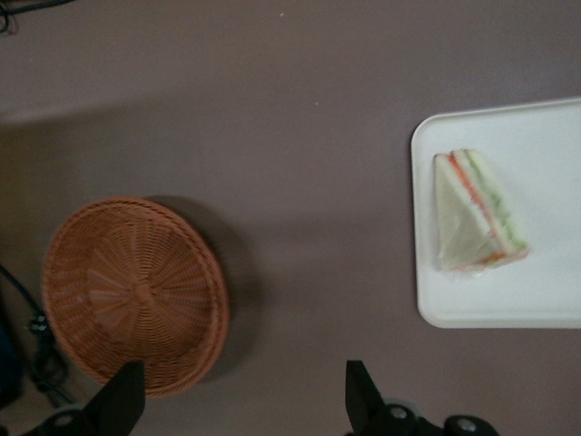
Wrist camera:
Operator: what depth is the surface at (x=210, y=27) at
Options: 0.464 meters | 0.976 meters | 1.415 meters | 0.673 meters
Robot: 0.464 meters
Operator: Please report the distance between the lens and the surface at (x=149, y=245).
Options: 0.512 meters | 0.075 meters | 0.270 meters | 0.142 meters
Robot: 0.512 meters
Operator: I need to know which of the surface at (x=243, y=377) and the tray seen at (x=545, y=299) is farther from the camera.
Options: the surface at (x=243, y=377) | the tray seen at (x=545, y=299)
Robot: the surface at (x=243, y=377)
Operator: What's the length of the vector from the surface at (x=38, y=315) to the tray seen at (x=545, y=299)?
Options: 1.225 meters | 0.265 meters | 0.442 meters | 0.736 meters
Robot: 0.736 meters
Operator: Is the surface at (x=38, y=315) more distant from the camera than 0.3 meters?
Options: No | Yes
Robot: Yes
